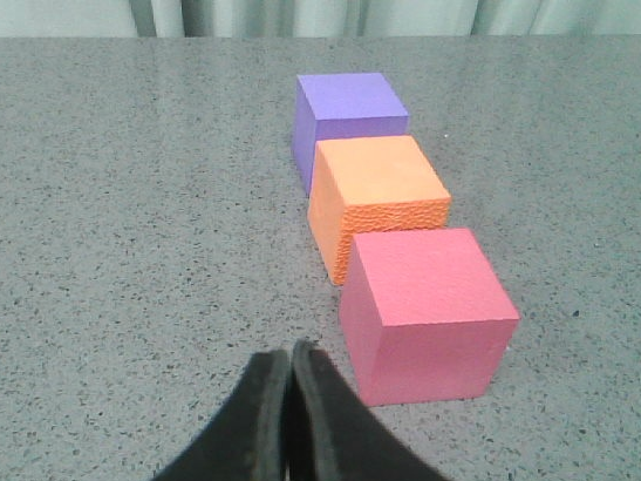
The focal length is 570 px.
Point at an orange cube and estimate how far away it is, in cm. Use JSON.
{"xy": [374, 182], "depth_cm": 30.7}
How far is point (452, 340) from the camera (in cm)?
24.5
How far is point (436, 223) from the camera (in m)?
0.31
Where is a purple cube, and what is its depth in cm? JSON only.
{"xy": [338, 106], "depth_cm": 36.9}
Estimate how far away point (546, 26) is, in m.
0.63
